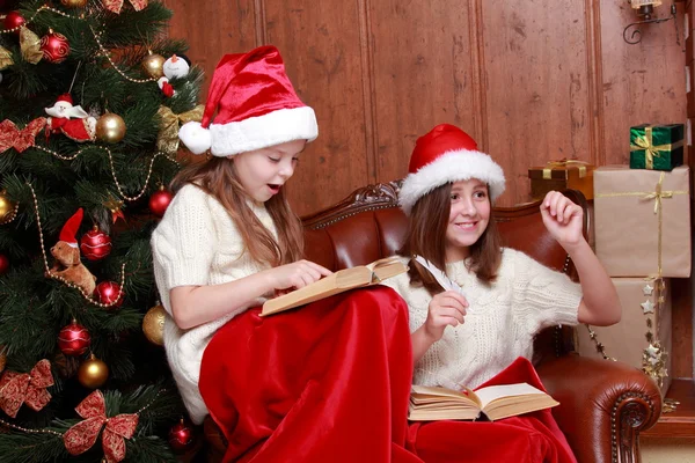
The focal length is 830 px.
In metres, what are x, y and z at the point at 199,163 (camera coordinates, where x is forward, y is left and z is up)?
(2.00, 0.35, 0.16)

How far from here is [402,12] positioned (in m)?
2.98

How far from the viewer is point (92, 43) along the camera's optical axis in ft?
6.80

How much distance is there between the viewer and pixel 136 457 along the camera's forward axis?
209 cm

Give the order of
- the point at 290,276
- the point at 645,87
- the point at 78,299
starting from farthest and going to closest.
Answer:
the point at 645,87 → the point at 78,299 → the point at 290,276

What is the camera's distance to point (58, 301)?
2014 mm

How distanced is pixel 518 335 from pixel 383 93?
1260 mm

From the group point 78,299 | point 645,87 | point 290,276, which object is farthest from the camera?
point 645,87

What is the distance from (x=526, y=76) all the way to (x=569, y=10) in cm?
26

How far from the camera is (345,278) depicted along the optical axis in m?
1.55

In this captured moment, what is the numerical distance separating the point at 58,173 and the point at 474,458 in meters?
1.20

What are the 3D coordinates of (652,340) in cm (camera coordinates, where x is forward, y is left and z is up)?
(260, -95, -34)

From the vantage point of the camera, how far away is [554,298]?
6.66 feet

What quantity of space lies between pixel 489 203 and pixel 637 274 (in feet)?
2.54

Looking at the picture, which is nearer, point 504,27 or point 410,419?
point 410,419

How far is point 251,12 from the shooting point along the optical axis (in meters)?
3.07

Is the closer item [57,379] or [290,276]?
[290,276]

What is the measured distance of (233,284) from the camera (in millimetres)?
1734

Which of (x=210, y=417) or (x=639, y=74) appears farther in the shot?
(x=639, y=74)

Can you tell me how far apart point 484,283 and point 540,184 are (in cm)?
76

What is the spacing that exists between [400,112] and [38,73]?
1355 millimetres

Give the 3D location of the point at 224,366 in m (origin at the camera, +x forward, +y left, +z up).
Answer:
(1.72, 0.25, -0.28)

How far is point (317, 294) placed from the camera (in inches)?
61.2
